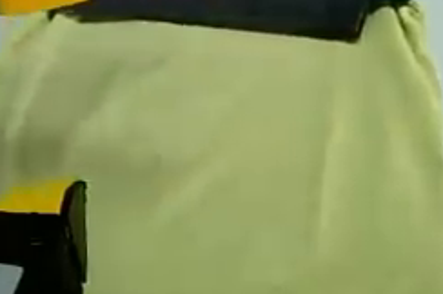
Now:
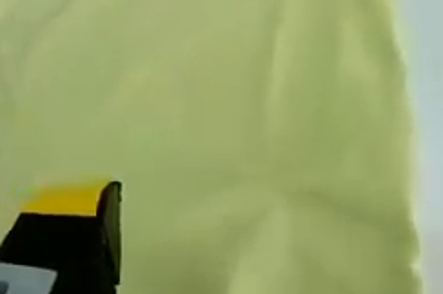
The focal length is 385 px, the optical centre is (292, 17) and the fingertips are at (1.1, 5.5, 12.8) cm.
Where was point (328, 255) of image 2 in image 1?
out of view
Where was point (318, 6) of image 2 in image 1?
[365, 114]
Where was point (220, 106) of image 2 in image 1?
[269, 227]
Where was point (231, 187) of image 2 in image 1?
out of view
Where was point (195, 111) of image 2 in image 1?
[243, 232]
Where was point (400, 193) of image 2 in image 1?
out of view
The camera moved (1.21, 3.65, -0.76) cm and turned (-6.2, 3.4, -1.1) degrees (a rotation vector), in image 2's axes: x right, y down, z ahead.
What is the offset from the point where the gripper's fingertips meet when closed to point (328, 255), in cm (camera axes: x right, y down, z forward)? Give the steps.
Same point in image 1: out of view, so can't triangulate
Depth ≈ 12.4 cm
Right of the camera ≈ 1.4 cm
Down from the camera ≈ 9.0 cm
From the fingertips = (right, down, depth) − fingertips = (1.4, 9.0, 12.4) − (1.1, 5.5, 12.8) = (0.3, 3.5, -0.4) cm
Would the fingertips close on that exact spot? no
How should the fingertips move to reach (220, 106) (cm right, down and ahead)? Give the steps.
Same point in image 1: (269, 227)
Lens distortion: too large to triangulate
Depth ≈ 17.2 cm
Right of the camera = (x − centre x) × depth ÷ focal length = (220 − 292) × 17.2 ÷ 385 = -3.2 cm
Down from the camera = (y − centre y) × depth ÷ focal length = (106 − 17) × 17.2 ÷ 385 = 4.0 cm
From the fingertips = (right, down, depth) − fingertips = (-3.2, 4.0, 17.2) − (1.1, 5.5, 12.8) = (-4.3, -1.5, 4.4) cm
Would the fingertips close on that exact spot? no
